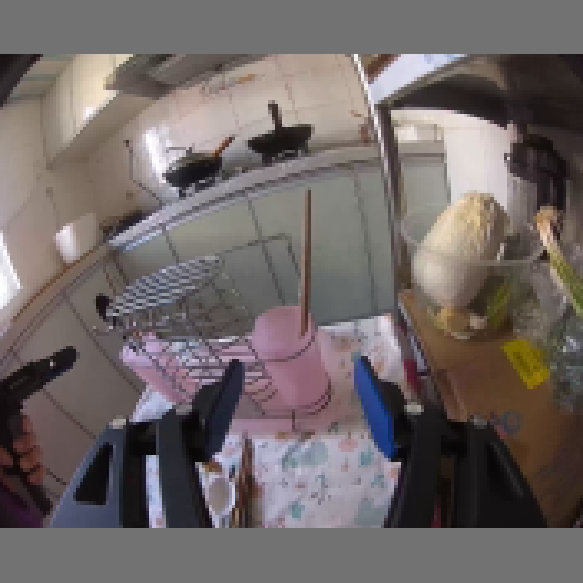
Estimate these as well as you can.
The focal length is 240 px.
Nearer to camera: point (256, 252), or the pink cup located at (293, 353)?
the pink cup located at (293, 353)
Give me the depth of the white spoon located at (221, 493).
~0.21 meters
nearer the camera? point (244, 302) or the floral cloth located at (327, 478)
the floral cloth located at (327, 478)
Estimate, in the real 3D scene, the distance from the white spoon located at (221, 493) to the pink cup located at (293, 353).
~0.22 meters
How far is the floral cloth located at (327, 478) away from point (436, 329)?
~0.27 meters
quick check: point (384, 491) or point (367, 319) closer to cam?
point (384, 491)
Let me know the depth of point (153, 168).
~1.22 meters
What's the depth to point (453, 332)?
~0.29 meters
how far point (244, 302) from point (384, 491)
~0.95 meters
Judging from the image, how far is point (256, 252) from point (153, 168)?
~1.06 meters
